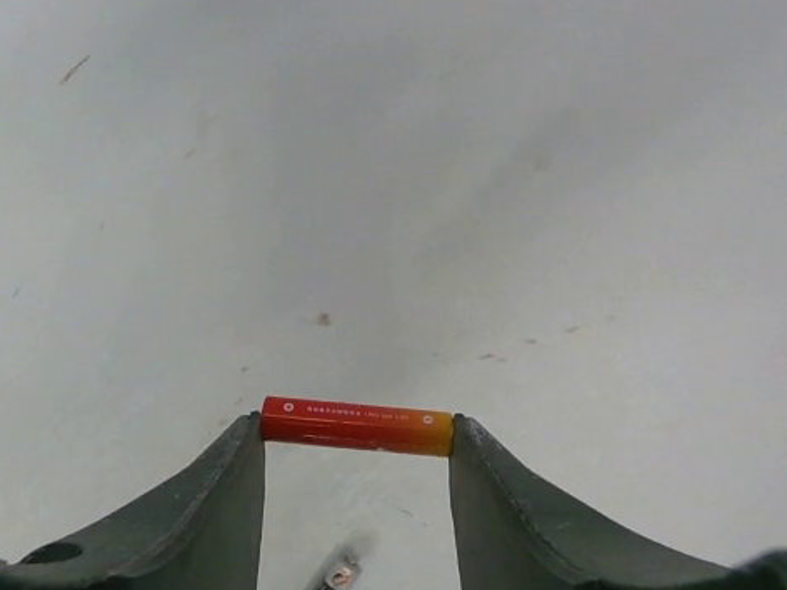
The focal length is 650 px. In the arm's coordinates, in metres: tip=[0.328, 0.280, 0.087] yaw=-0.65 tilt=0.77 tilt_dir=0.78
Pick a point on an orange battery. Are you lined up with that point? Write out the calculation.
Orange battery: pixel (335, 424)
Where the gripper would land if it went straight down: (358, 426)
Offset right in the picture: about -0.005 m
Offset up in the picture: about 0.002 m
Picture right, in the arm's axes = (cos(yaw), sin(yaw)) = (cos(-0.65), sin(-0.65)) = (0.796, -0.605)
Picture up, in the arm's axes = (-sin(yaw), cos(yaw)) = (0.605, 0.796)
Move = offset right * picture right + offset up * picture up = -0.005 * (0.796, -0.605) + 0.002 * (0.605, 0.796) = (-0.003, 0.005) m
New position = tip + move = (0.328, 0.280) + (-0.003, 0.005) = (0.325, 0.285) m
Length of the move = sqrt((-0.003)^2 + 0.005^2) = 0.006 m
Lined up (within 0.02 m)? 0.006 < 0.02, so yes
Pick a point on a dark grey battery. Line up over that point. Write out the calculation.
Dark grey battery: pixel (340, 577)
Where the gripper would land if it went straight down: (358, 426)
Offset right in the picture: about 0.001 m
Offset up in the picture: about -0.067 m
Picture right, in the arm's axes = (cos(yaw), sin(yaw)) = (cos(-0.65), sin(-0.65)) = (0.796, -0.605)
Picture up, in the arm's axes = (-sin(yaw), cos(yaw)) = (0.605, 0.796)
Move = offset right * picture right + offset up * picture up = 0.001 * (0.796, -0.605) + (-0.067) * (0.605, 0.796) = (-0.040, -0.054) m
New position = tip + move = (0.328, 0.280) + (-0.040, -0.054) = (0.288, 0.226) m
Length of the move = sqrt((-0.040)^2 + (-0.054)^2) = 0.067 m
Lined up before the move (within 0.02 m)? 0.067 >= 0.02, so no
